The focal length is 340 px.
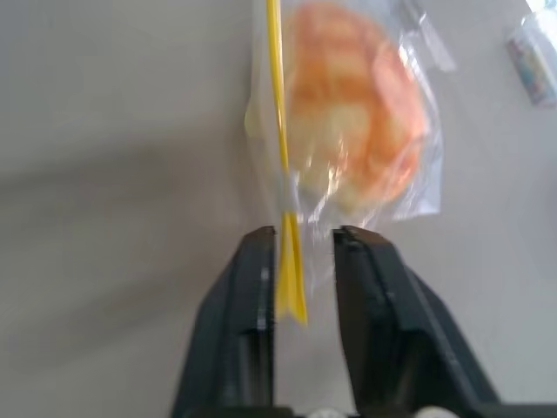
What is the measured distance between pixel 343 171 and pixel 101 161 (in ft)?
0.263

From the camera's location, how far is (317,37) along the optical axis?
123mm

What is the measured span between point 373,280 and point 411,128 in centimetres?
8.0

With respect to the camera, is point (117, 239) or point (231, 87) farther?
point (231, 87)

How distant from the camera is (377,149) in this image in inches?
4.81

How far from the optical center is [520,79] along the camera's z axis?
367mm

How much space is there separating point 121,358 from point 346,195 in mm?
87

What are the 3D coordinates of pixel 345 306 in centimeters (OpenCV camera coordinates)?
(1.7, 2.3, 8.0)

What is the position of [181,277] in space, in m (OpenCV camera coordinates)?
(-0.030, 0.022, 0.111)

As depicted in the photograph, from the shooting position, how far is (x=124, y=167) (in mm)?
113

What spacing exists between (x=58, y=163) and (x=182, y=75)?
0.058 metres

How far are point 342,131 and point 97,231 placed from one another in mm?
85

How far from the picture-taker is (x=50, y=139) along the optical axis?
104 millimetres

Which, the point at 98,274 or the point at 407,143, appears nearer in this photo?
the point at 98,274

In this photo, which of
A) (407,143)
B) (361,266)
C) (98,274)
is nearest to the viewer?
(361,266)

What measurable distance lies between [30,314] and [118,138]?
59 millimetres

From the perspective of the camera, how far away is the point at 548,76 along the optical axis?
0.363 m

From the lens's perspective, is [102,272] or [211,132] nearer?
[102,272]

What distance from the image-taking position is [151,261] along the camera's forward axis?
108mm

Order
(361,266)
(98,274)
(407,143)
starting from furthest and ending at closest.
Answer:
(407,143), (98,274), (361,266)

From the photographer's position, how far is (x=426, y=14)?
0.280 m

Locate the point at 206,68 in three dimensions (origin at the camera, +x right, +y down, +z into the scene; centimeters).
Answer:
(-2.8, -5.9, 14.1)

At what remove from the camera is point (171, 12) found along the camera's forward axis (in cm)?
14.1
